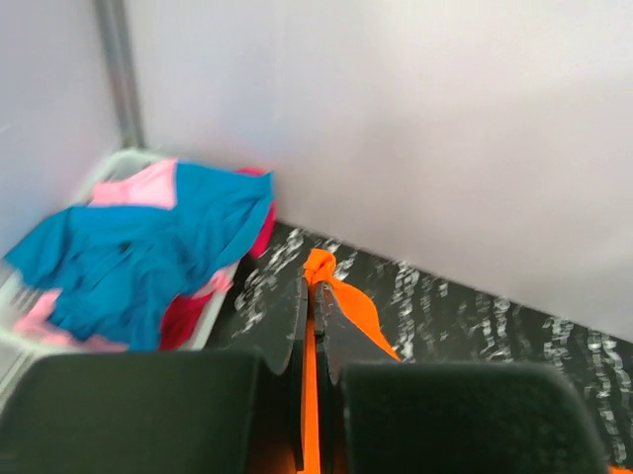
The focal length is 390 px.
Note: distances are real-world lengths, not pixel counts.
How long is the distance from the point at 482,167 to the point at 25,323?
2.111ft

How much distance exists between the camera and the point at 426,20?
420 mm

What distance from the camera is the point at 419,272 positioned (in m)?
0.79

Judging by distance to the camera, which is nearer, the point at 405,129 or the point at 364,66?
the point at 364,66

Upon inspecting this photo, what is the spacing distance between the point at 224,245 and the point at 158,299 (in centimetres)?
11.9

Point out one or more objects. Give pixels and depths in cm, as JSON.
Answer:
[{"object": "white slatted basket", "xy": [111, 168], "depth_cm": 61.7}]

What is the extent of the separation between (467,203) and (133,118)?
21.85 inches

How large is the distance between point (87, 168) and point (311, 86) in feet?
1.17

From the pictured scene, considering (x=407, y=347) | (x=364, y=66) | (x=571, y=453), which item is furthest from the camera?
(x=407, y=347)

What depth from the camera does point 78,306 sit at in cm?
49.6

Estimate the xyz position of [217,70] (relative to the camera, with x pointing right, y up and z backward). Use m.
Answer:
(-0.139, 0.235, -0.528)

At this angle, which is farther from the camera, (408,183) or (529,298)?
(529,298)

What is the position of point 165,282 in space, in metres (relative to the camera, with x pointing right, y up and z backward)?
(-0.195, -0.054, -0.491)

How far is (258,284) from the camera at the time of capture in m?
0.69

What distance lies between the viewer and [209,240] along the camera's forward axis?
55.5cm

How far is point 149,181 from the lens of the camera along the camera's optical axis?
1.886ft

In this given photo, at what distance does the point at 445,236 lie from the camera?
27.57 inches

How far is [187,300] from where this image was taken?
56.8cm
